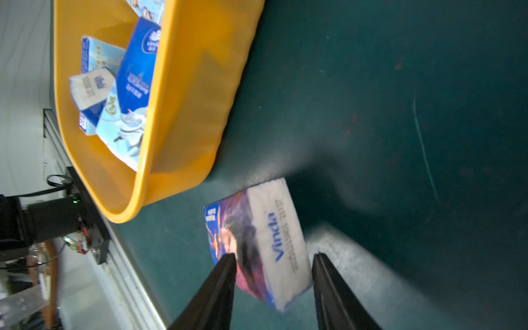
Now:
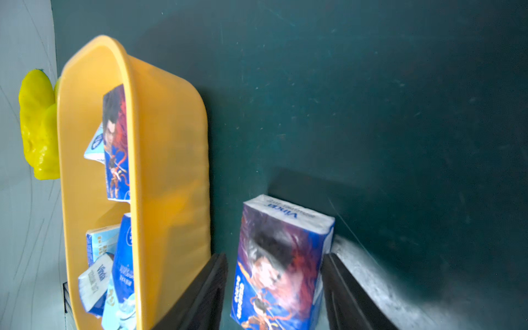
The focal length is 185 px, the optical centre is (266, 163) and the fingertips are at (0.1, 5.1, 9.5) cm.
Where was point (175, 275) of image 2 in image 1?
[191, 116]
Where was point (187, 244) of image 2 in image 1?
[213, 88]
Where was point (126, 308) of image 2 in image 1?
[129, 120]
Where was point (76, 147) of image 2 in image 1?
out of view
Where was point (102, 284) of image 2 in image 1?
[99, 92]
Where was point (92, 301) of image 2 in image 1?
[87, 103]
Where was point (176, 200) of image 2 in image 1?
[219, 21]
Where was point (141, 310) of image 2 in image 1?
[151, 132]
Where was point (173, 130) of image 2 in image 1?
out of view
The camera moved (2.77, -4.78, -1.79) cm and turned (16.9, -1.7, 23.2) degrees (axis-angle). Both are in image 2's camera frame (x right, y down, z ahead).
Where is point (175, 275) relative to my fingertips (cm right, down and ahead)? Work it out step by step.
Same point in image 1: (191, 116)
Lens distortion: small, but non-square pixels can throw off triangulation
Depth by eye ≈ 12.8 cm
Right of the camera ≈ -6.3 cm
Down from the camera ≈ 7.3 cm
Offset = (right, down, depth) - fingertips = (-6.3, 7.3, 12.8) - (0.1, 5.1, 9.5) = (-6.4, 2.2, 3.3) cm
Between the fingers? no
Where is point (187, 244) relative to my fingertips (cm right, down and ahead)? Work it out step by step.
Same point in image 1: (213, 88)
Lens distortion: small, but non-square pixels can throw off triangulation
Depth by eye ≈ 13.7 cm
Right of the camera ≈ -5.8 cm
Down from the camera ≈ 5.6 cm
Offset = (right, down, depth) - fingertips = (-5.8, 5.6, 13.7) - (0.1, 5.1, 9.5) = (-5.9, 0.5, 4.2) cm
Between the fingers? no
